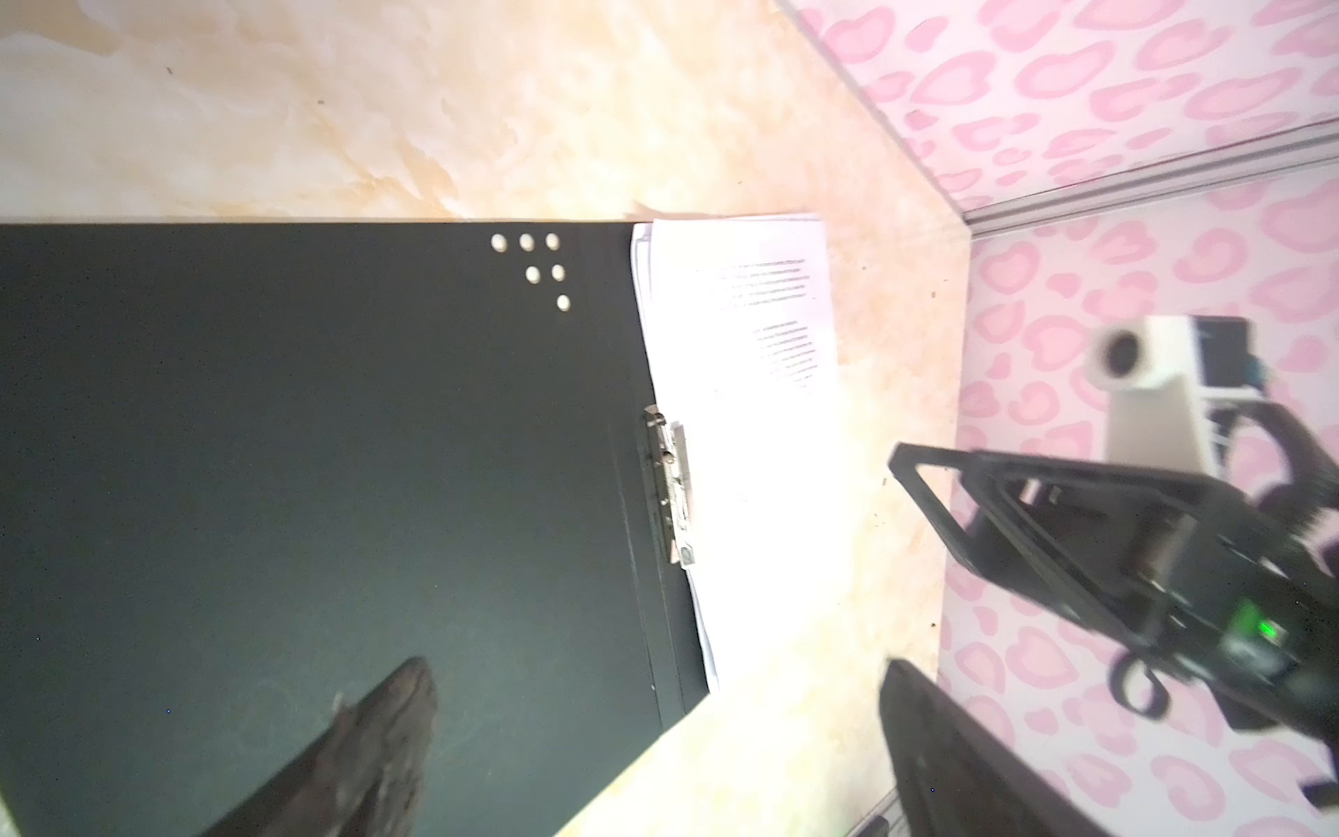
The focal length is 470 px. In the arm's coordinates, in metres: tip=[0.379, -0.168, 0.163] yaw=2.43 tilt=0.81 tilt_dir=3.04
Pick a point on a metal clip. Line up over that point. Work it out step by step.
Metal clip: pixel (667, 434)
Going straight down, the gripper lands at: (423, 532)
Offset right in the picture ~ 0.144 m
Offset up in the picture ~ 0.033 m
Picture right, in the arm's axes = (cos(yaw), sin(yaw)) = (cos(2.43), sin(2.43)) = (-0.757, 0.653)
Picture up, in the arm's axes = (-sin(yaw), cos(yaw)) = (-0.653, -0.757)
Move = offset right * picture right + offset up * picture up = 0.144 * (-0.757, 0.653) + 0.033 * (-0.653, -0.757) = (-0.131, 0.069) m
Target = tip + move = (0.379, -0.168) + (-0.131, 0.069) = (0.248, -0.099) m
Distance to move = sqrt((-0.131)**2 + 0.069**2) = 0.148 m
Lined up already (within 0.02 m)? 0.148 >= 0.02, so no
